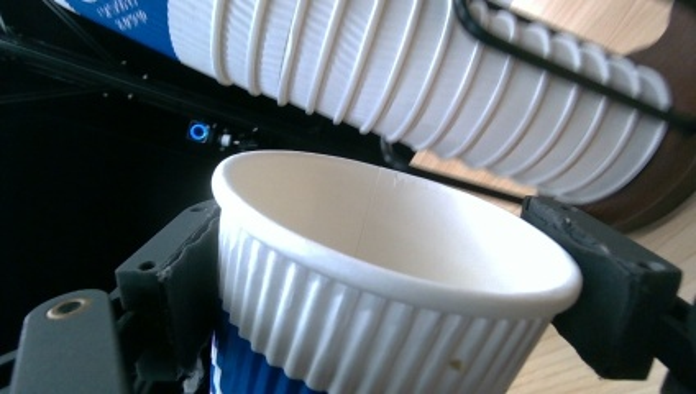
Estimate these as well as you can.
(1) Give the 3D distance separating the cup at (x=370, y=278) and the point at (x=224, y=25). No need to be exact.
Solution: ~14 cm
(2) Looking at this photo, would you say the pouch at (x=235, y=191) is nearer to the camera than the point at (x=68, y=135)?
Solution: I can't find the pouch in this picture.
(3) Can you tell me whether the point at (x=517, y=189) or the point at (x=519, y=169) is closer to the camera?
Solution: the point at (x=519, y=169)
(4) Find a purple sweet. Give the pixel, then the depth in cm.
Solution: I don't see any purple sweet in this image.
